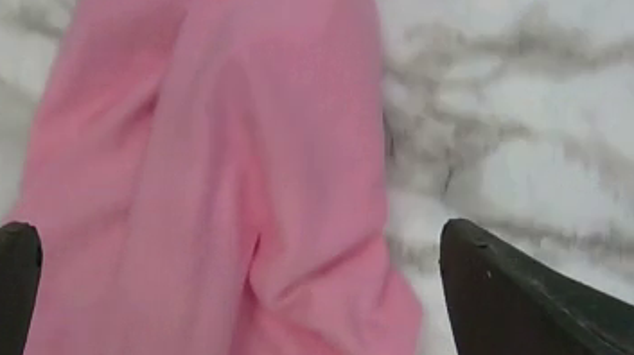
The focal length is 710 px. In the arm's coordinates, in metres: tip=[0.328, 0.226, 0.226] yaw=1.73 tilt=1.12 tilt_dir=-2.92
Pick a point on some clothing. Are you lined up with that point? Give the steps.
Clothing: pixel (227, 320)
Spot straight below the gripper: (303, 283)
Error right in the image ≈ -0.036 m
Error up in the image ≈ -0.016 m
Image right, in the arm's axes = (cos(yaw), sin(yaw)) = (cos(1.73), sin(1.73)) = (-0.159, 0.987)
Image up, in the arm's axes = (-sin(yaw), cos(yaw)) = (-0.987, -0.159)
Move = error right × image right + error up × image up = -0.036 × (-0.159, 0.987) + (-0.016) × (-0.987, -0.159) = (0.022, -0.033) m
New position = tip + move = (0.328, 0.226) + (0.022, -0.033) = (0.350, 0.193) m
Length of the move = √(0.022² + (-0.033)²) = 0.040 m
Lined up (within 0.02 m)? 0.040 ≥ 0.02, so no
